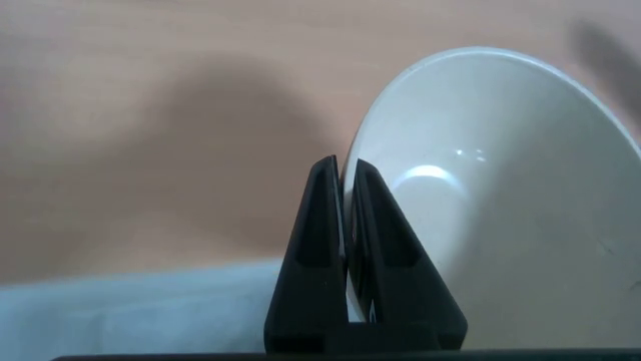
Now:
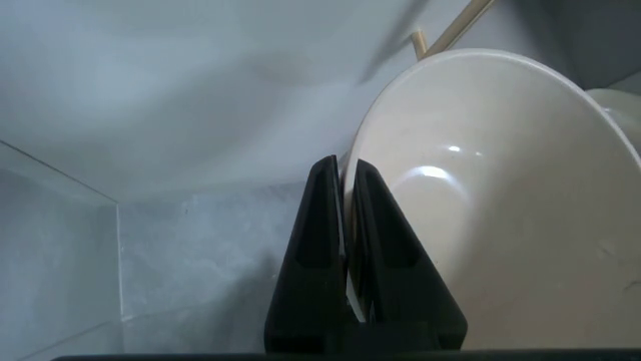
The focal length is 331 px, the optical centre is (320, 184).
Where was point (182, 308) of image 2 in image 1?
out of view
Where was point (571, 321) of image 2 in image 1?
out of view
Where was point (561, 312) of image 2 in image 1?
out of view
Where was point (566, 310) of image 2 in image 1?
out of view
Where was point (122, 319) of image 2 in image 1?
out of view
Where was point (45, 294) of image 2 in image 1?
out of view
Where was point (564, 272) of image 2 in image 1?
out of view
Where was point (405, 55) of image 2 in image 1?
hidden
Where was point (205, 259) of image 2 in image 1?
out of view
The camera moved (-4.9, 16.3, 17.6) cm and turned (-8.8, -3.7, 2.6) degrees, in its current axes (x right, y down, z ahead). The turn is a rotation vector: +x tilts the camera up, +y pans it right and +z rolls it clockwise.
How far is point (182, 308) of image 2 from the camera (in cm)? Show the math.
In image 1: out of view, so can't triangulate
Depth by eye: about 68.4 cm
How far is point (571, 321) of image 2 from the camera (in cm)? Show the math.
In image 1: out of view, so can't triangulate
Depth by eye: about 14.4 cm
